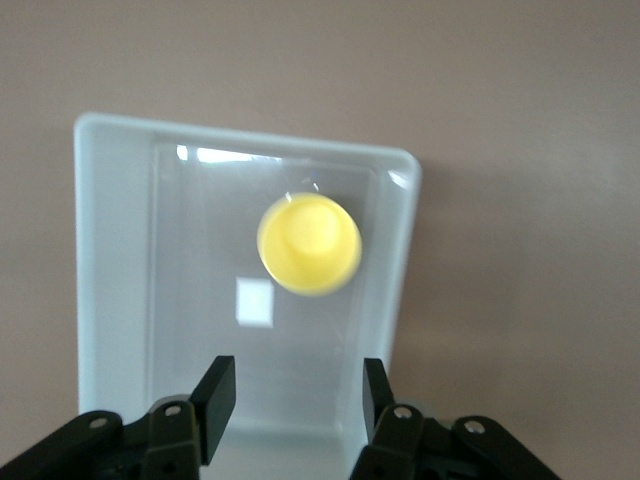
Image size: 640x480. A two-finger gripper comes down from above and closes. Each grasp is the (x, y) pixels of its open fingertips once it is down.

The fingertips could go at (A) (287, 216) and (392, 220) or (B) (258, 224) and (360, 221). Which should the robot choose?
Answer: B

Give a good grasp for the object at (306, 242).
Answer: [[258, 239], [356, 211]]

